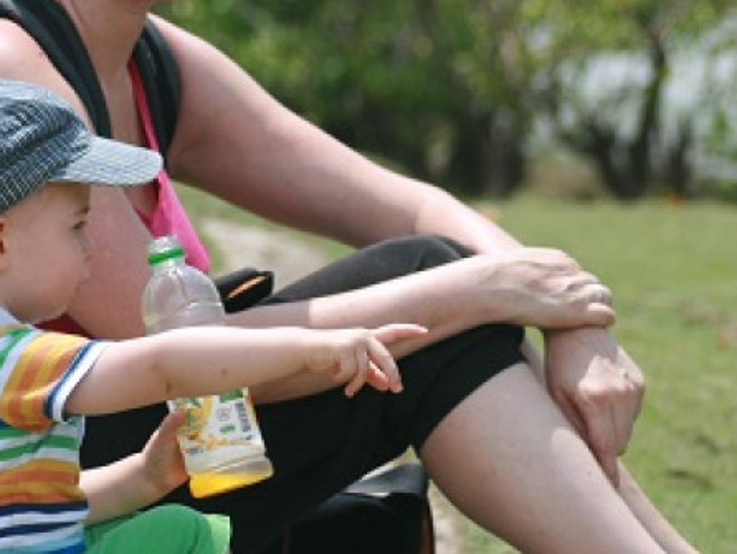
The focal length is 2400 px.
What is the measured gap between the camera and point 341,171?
4809 millimetres

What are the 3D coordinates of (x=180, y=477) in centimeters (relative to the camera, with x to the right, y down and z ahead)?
(-30, 32, 391)

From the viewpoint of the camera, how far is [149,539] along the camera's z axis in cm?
371

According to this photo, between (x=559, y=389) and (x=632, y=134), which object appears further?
(x=632, y=134)

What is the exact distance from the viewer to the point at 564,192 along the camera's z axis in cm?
1554

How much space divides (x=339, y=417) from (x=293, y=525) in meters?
0.30

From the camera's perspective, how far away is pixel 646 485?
667cm

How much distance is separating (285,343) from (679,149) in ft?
38.0

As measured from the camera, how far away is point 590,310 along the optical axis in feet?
13.9

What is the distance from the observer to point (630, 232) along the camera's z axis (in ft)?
38.5

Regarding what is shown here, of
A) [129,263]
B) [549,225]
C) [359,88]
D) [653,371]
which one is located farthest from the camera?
[359,88]

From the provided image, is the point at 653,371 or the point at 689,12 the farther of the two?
the point at 689,12

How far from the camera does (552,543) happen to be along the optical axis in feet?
13.3

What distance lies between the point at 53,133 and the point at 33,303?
10.7 inches

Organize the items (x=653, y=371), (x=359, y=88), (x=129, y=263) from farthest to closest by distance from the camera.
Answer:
(x=359, y=88) > (x=653, y=371) > (x=129, y=263)

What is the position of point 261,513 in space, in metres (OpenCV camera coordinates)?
(-0.18, 0.41, 4.16)

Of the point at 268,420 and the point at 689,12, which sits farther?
the point at 689,12

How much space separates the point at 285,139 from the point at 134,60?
0.41 m

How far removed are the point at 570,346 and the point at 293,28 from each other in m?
10.5

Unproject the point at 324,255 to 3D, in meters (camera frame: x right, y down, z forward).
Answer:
(-0.19, -0.09, 10.23)

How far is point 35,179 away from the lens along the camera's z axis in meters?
3.59

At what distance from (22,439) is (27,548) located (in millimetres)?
181

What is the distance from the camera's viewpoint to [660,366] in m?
8.12
